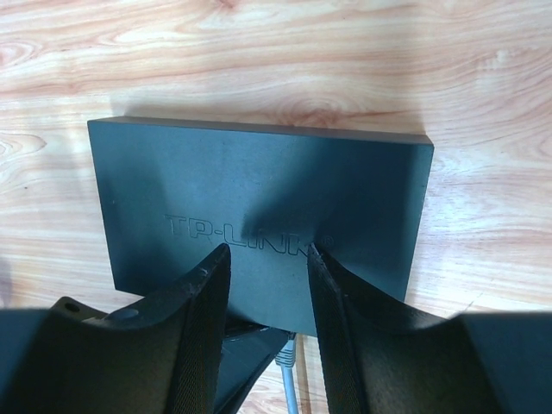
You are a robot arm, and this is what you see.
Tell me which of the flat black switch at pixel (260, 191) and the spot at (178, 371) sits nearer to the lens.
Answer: The spot at (178, 371).
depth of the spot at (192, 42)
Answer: Approximately 16 cm.
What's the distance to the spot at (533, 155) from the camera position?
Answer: Approximately 13 cm.
